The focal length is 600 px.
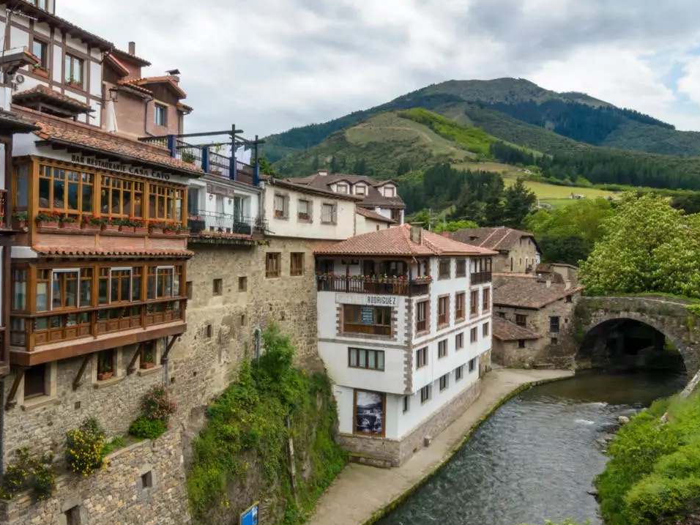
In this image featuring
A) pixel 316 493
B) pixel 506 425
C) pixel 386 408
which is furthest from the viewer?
pixel 506 425

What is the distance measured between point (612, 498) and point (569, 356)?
32406 millimetres

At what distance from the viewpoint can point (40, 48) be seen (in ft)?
75.9

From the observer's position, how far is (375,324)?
102 feet

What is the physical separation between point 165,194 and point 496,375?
39.1 meters

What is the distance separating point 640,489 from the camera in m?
21.2

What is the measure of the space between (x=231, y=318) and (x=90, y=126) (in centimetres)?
1003

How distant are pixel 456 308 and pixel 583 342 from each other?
25.4 m

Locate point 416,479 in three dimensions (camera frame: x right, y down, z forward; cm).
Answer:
(307, 1041, 2929)

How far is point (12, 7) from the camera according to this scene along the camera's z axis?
2123 centimetres

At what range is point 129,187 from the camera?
16786 millimetres

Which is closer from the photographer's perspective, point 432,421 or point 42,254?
point 42,254

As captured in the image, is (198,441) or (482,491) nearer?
(198,441)

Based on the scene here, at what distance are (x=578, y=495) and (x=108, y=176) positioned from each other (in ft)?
83.8

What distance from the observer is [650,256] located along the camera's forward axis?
60.8 meters

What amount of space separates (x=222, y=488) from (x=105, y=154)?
11.7m

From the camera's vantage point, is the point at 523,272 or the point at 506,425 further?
the point at 523,272

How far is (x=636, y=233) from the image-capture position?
202 feet

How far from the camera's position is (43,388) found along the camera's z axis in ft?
48.2

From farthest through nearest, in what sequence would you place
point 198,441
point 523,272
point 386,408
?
1. point 523,272
2. point 386,408
3. point 198,441

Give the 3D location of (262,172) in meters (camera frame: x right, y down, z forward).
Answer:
(-4.99, -5.05, 33.73)

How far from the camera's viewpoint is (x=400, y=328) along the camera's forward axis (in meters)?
30.5

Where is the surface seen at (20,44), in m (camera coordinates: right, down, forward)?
(-12.50, -8.31, 21.62)
